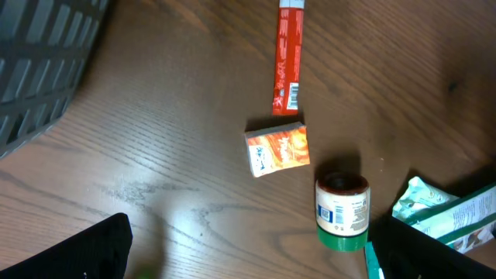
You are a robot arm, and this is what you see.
### To slide the green lid away from the centre of the photo, which side of it should you push on, left or right?
[A] left
[B] right
A

### Of the right or left border of the picture, which does the green lid sit nearer to?
[A] left
[B] right
B

